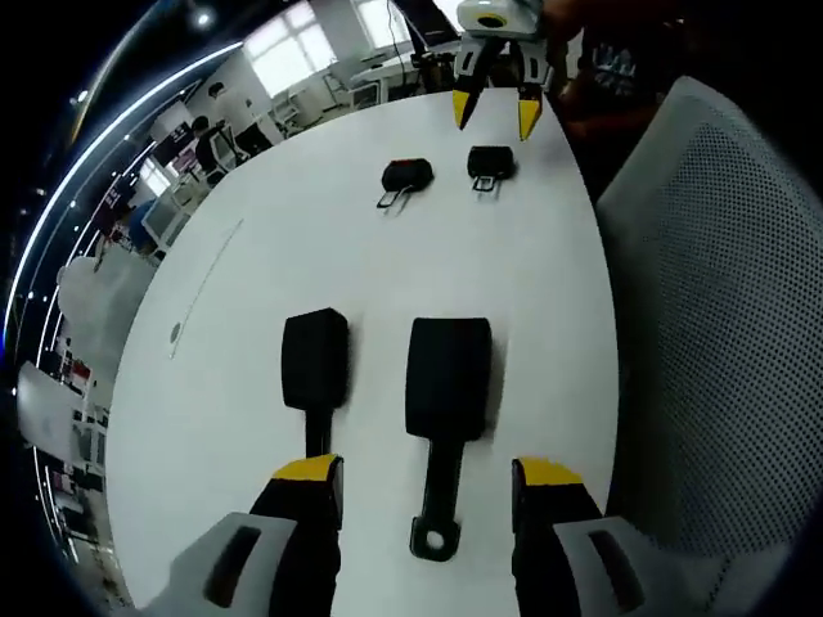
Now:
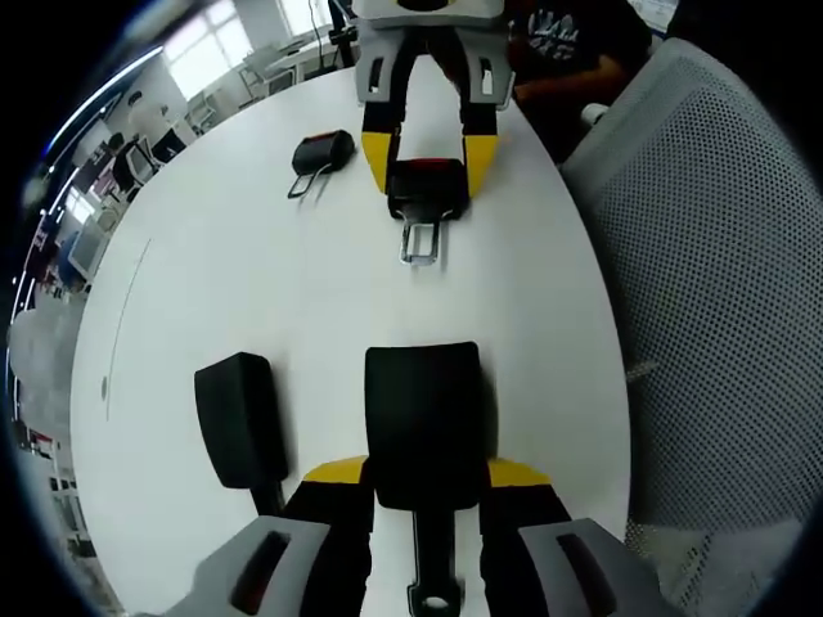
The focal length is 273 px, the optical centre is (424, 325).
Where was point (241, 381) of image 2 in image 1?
[324, 329]
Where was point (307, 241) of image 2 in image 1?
[389, 240]
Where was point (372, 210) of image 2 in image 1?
[441, 223]
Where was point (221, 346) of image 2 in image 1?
[307, 307]
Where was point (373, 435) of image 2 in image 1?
[417, 367]
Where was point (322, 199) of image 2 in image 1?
[403, 211]
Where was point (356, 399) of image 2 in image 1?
[409, 354]
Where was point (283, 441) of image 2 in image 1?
[345, 380]
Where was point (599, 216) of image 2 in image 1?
[622, 244]
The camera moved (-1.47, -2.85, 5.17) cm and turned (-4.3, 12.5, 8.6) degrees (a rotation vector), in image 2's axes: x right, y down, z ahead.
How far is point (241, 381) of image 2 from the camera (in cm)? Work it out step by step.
Same point in image 1: (324, 329)
Lens distortion: too large to triangulate
Estimated depth: about 12.0 cm
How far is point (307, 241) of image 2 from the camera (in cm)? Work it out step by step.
Same point in image 1: (389, 240)
Lens distortion: too large to triangulate
Estimated depth: about 17.8 cm
